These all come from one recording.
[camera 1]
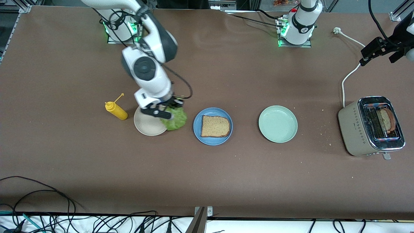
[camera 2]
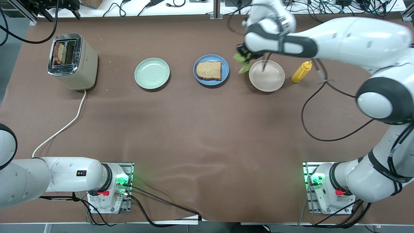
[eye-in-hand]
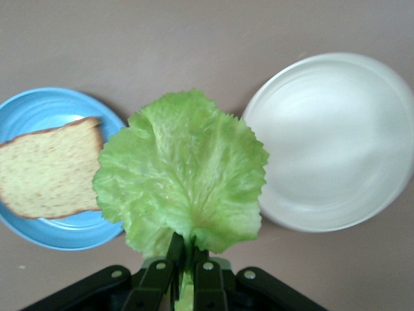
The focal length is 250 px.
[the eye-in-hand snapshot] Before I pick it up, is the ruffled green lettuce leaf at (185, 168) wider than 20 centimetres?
No.

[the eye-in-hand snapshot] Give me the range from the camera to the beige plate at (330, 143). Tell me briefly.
Depth: 30.4 centimetres.

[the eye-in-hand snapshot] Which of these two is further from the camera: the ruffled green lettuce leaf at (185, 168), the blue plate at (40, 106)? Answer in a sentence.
The more distant is the blue plate.

